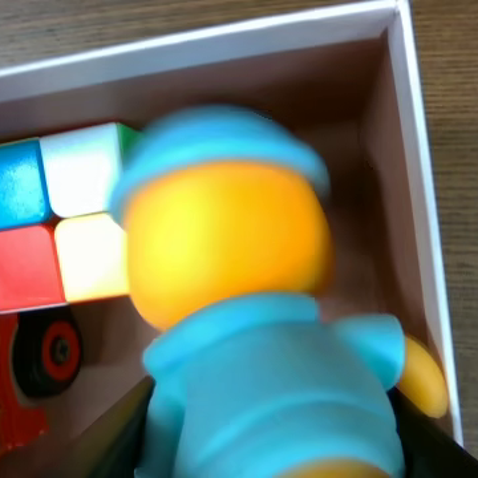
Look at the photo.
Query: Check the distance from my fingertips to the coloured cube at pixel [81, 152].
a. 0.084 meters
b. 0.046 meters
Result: a
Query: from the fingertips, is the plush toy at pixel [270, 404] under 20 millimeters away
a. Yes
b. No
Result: b
